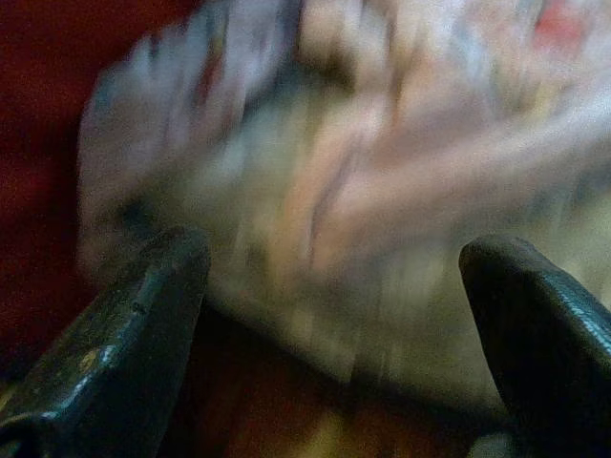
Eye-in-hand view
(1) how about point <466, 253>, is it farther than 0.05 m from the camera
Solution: Yep.
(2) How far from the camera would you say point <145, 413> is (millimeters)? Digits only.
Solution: 65
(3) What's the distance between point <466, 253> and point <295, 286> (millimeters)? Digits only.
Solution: 228
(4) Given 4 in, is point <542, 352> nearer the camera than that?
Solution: Yep.
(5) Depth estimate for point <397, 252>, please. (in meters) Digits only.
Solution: 0.297
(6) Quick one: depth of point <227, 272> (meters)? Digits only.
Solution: 0.413
